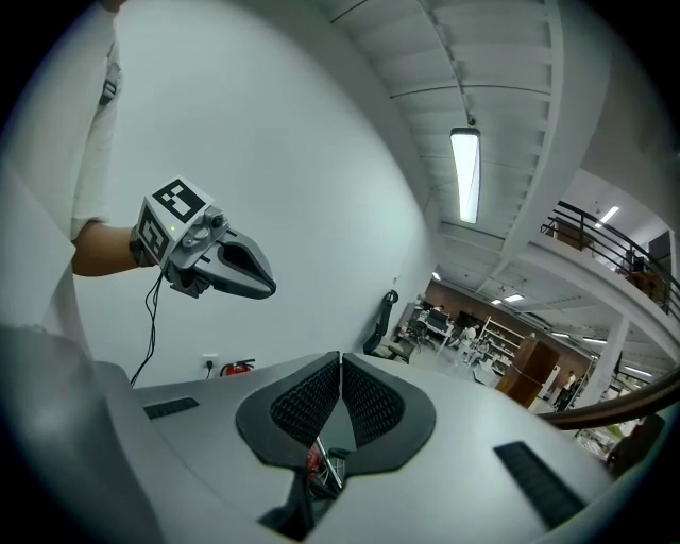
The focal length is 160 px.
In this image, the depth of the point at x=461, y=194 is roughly 1.162 meters.
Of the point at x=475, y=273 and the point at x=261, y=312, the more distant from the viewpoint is the point at x=475, y=273.
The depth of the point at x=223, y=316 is 0.716 meters.
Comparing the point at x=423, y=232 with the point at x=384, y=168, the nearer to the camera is the point at x=384, y=168.
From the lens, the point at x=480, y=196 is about 1.400 meters away.
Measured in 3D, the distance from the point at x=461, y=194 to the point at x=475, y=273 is 4.002 meters.
